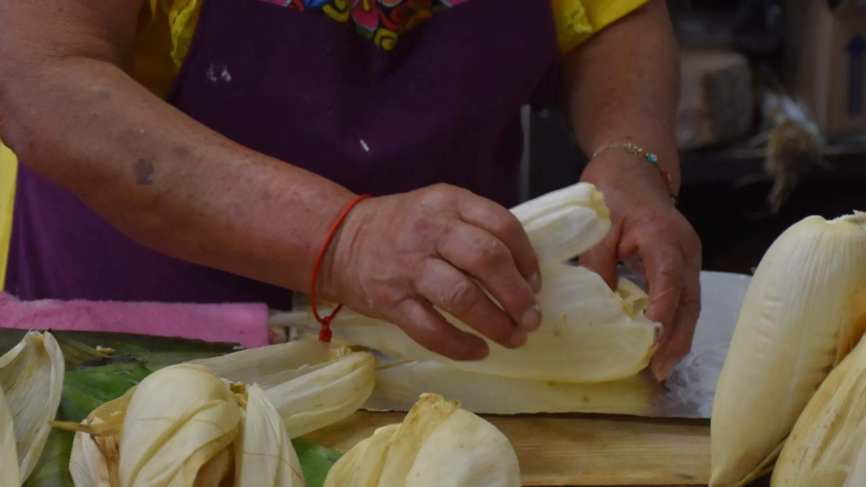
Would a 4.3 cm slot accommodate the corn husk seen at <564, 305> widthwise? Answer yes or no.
no
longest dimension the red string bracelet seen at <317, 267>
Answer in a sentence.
In real life, the red string bracelet seen at <317, 267> is about 7.8 cm long.
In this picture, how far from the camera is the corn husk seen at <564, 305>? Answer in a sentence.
The distance between the lens and the corn husk seen at <564, 305> is 62.6 cm.
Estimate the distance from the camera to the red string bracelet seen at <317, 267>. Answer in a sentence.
The picture puts the red string bracelet seen at <317, 267> at a depth of 61.6 cm.
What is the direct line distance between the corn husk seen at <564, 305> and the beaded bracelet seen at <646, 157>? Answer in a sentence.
A string stretched from the corn husk seen at <564, 305> to the beaded bracelet seen at <646, 157> would measure 16.5 cm.
